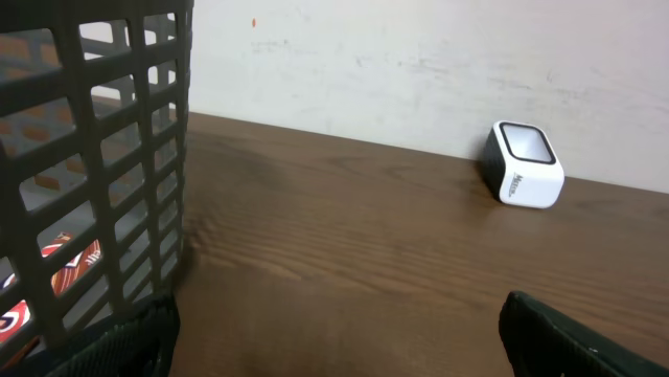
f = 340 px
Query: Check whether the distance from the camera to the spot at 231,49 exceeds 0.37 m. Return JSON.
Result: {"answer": true}
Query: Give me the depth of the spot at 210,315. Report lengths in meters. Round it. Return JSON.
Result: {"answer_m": 0.27}
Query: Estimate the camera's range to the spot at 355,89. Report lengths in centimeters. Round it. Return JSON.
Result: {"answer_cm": 57}
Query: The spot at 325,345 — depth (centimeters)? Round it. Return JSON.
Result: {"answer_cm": 26}
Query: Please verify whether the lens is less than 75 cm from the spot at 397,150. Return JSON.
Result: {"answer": true}
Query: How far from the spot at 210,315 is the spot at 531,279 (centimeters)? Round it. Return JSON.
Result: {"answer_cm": 32}
